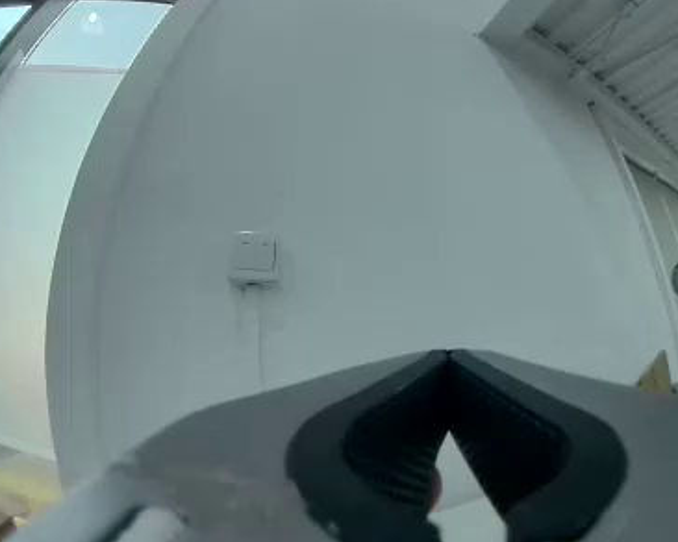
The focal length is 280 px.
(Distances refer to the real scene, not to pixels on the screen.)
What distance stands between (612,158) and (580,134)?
0.36m

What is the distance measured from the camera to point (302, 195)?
57.5cm

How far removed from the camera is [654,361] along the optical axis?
2.463ft

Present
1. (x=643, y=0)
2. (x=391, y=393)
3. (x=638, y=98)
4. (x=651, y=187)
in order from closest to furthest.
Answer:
(x=391, y=393) < (x=643, y=0) < (x=638, y=98) < (x=651, y=187)

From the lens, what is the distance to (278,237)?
549 millimetres

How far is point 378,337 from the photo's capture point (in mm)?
554

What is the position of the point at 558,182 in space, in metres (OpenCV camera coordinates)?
(0.813, -0.315, 0.794)

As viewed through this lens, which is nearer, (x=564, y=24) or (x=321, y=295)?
(x=321, y=295)

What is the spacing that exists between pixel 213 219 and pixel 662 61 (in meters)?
2.68

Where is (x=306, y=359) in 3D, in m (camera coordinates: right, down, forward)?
(-0.060, 0.157, 0.522)

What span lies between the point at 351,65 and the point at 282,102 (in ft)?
0.82

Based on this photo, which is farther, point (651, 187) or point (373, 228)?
point (651, 187)

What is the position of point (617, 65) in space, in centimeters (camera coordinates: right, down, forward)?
(177.3, -133.9, 89.7)

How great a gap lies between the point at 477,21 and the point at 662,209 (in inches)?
100.46

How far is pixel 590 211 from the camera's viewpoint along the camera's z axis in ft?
2.68

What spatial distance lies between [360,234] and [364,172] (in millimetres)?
147

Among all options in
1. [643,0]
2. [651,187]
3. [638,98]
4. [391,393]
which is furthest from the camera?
[651,187]

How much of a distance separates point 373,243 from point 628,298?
114.7cm

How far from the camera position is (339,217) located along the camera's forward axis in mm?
583

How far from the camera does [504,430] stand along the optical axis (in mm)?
71

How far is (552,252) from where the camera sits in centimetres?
70.8

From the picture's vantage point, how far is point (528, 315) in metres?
0.64
